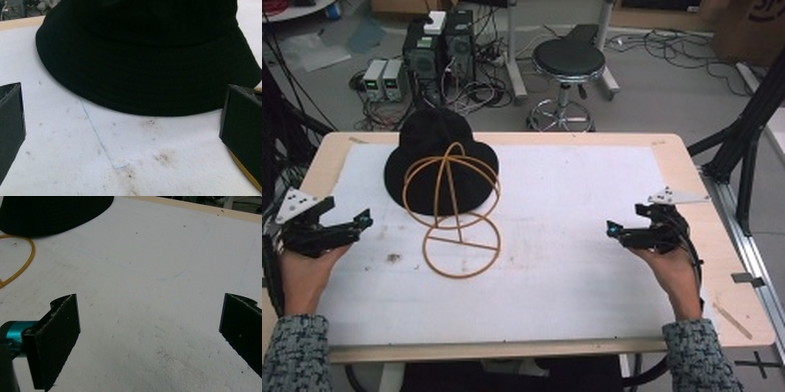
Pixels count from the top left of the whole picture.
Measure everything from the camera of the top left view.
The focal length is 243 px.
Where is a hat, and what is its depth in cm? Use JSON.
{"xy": [152, 28], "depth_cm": 23.5}
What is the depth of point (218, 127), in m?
0.225
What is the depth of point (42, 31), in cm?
31.8
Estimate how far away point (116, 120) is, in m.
0.227
